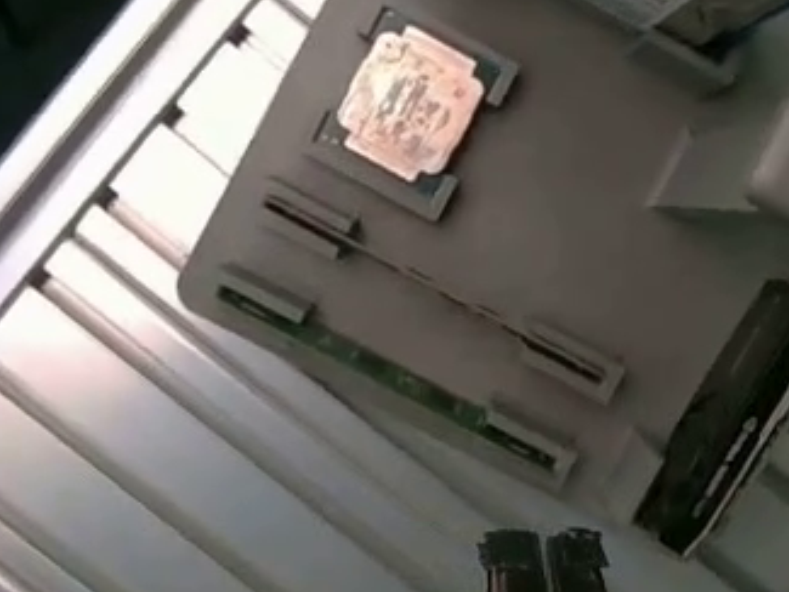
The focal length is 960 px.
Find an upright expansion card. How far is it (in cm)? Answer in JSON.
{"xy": [756, 379], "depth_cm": 29.6}
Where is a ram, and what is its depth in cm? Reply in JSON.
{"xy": [404, 372], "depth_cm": 35.4}
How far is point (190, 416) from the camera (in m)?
0.368
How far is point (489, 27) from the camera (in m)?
0.356
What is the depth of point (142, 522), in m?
0.369
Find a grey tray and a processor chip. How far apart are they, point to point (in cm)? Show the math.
Grey tray: at (634, 234), depth ≈ 36.2 cm
Processor chip: at (418, 95), depth ≈ 34.2 cm
Difference across the image ≈ 9.4 cm
Depth difference = 36.2 - 34.2 = 2.0 cm
Straight-line distance = sqrt(difference across the image^2 + depth difference^2) = sqrt(9.4^2 + 2.0^2) = 9.6 cm
